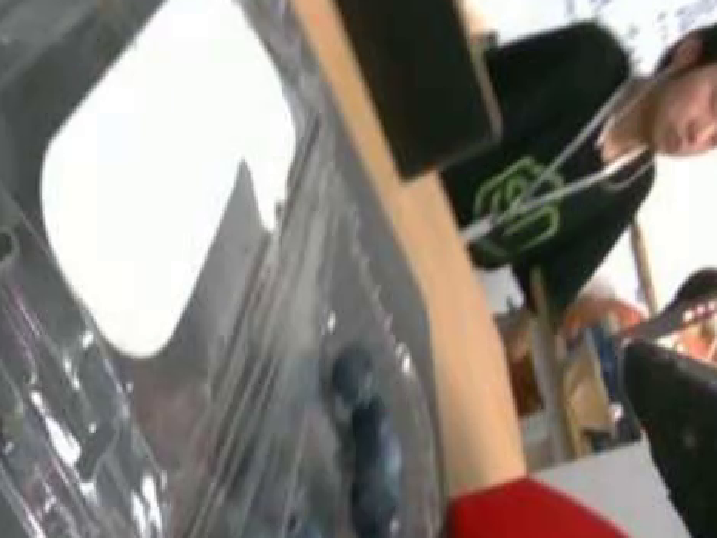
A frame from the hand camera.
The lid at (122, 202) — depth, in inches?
Depth: 7.4 in.
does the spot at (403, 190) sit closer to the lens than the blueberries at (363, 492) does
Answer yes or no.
no
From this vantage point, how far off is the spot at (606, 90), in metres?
The spot at (606, 90) sits about 1.831 m away.
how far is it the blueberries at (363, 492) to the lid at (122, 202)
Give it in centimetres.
Best guess: 12.8 cm.
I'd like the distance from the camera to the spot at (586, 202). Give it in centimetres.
It's roughly 196.9 cm from the lens.
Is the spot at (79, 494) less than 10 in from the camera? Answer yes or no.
yes
